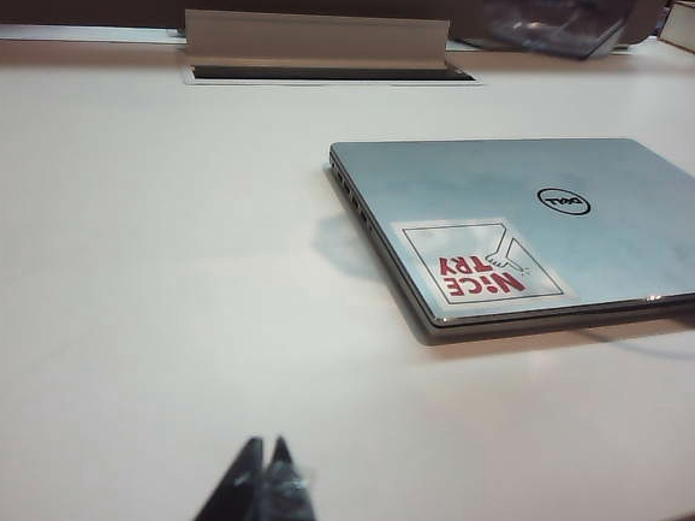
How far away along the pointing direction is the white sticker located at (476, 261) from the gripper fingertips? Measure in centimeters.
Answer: Approx. 24 cm.
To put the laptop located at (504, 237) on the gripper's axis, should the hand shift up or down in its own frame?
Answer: Move the gripper down.
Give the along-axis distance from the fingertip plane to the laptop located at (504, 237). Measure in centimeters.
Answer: 27 cm more.
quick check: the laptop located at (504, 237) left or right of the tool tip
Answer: Should be right.
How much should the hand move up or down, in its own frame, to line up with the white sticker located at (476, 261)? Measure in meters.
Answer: The gripper should go 0.10 m down.
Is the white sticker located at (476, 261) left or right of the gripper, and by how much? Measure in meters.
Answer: That's 0.11 m right.
